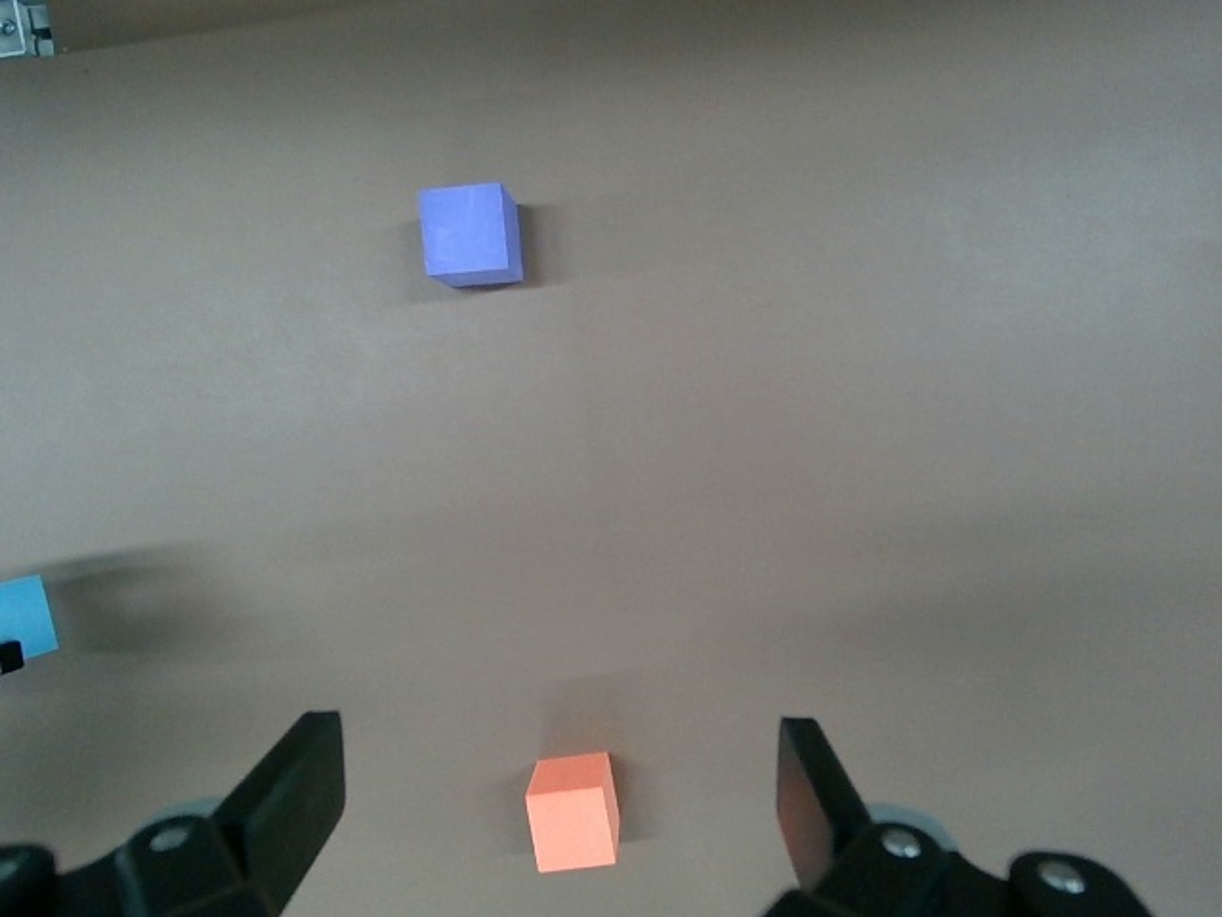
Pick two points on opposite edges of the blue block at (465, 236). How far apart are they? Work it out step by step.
Physical size ~ 6.9 cm
Opposite edges: (422, 240), (519, 231)
Size in pixels = sqrt((519 - 422)**2 + (240 - 231)**2) = 97 px
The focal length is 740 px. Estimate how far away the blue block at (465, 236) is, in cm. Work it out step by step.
Depth = focal length * physical size / size in pixels = 740 * 6.9 / 97 = 52.6 cm
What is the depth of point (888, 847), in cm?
10.3
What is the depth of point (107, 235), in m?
0.586
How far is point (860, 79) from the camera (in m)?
0.551
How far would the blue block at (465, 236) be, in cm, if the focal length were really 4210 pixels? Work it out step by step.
Depth = focal length * physical size / size in pixels = 4210 * 6.9 / 97 = 299.5 cm
